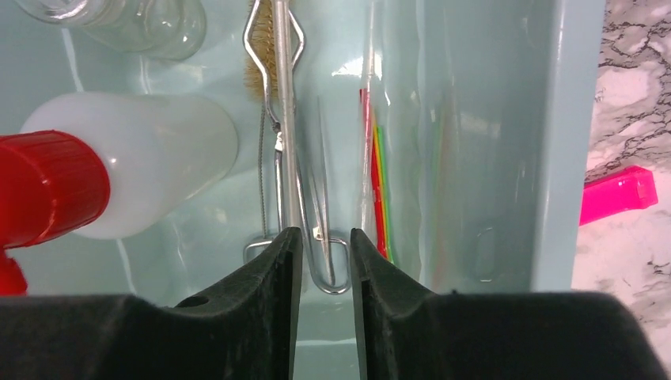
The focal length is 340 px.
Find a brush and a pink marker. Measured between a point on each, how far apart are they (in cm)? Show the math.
Brush: pixel (256, 71), depth ≈ 21.0 cm
Pink marker: pixel (617, 194), depth ≈ 22.1 cm
Gap in the image plane ≈ 24.4 cm
Depth gap = 22.1 - 21.0 = 1.1 cm
Total distance = √(gap in the image plane² + depth gap²) = √(24.4² + 1.1²) = 24.4 cm
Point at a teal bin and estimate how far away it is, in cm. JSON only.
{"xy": [566, 142], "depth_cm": 8.1}
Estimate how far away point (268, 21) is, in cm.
20.1
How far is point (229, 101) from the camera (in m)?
0.217
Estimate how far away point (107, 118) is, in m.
0.126
